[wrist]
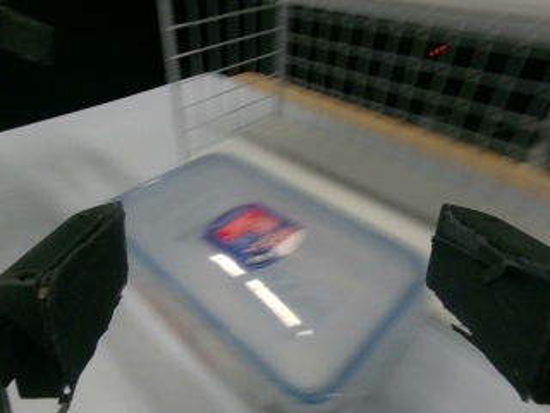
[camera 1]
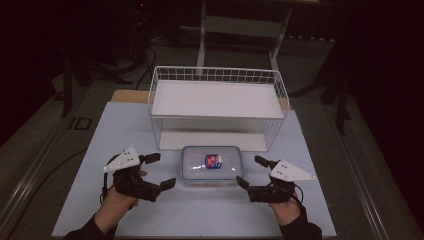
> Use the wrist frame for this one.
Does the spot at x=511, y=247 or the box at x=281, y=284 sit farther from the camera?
The box at x=281, y=284.
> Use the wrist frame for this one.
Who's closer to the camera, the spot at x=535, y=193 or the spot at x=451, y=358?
The spot at x=451, y=358.
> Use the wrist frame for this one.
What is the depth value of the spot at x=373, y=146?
Approximately 18 inches.
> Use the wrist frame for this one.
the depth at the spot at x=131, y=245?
Approximately 9 inches.
